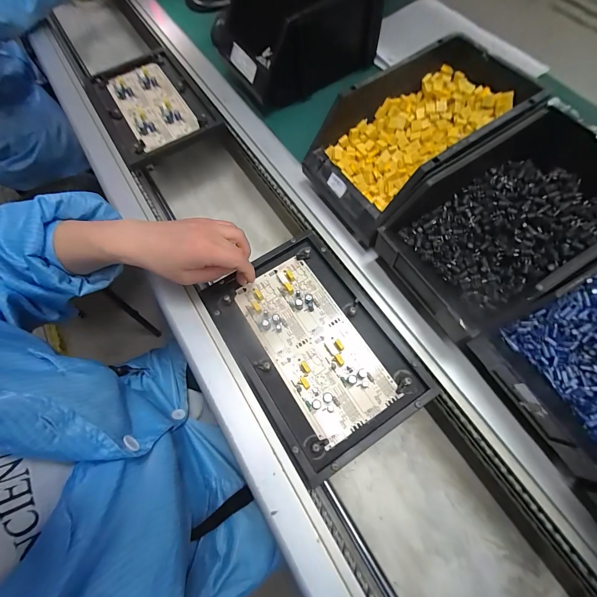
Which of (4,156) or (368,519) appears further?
(4,156)

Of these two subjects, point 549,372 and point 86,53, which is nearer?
point 549,372

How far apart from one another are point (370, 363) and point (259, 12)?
1.922ft

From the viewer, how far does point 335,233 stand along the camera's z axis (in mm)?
404

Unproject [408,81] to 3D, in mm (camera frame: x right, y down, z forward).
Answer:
(144, -284, 388)

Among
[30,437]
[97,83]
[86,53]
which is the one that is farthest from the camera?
[86,53]

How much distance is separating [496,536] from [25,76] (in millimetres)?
1428

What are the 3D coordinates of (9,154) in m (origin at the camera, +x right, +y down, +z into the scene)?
(-0.832, -0.416, 0.853)

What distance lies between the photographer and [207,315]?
0.37 metres

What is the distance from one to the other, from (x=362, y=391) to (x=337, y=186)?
254mm

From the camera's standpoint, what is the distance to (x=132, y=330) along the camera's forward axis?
3.884ft

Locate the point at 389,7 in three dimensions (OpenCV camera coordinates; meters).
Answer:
(0.188, -0.601, 0.610)

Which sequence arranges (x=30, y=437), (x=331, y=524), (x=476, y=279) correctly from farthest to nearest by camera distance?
(x=476, y=279), (x=331, y=524), (x=30, y=437)

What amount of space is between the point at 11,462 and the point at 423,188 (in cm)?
42.3

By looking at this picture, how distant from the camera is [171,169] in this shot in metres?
0.60

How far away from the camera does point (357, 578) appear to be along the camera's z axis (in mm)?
273

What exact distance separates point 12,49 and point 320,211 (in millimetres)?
998

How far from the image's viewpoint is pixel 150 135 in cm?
49.8

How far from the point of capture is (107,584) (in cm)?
19.8

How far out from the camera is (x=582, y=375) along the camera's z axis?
0.989 feet

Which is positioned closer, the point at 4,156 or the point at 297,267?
the point at 297,267

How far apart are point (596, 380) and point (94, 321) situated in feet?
4.54

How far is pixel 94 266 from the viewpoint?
0.36 meters
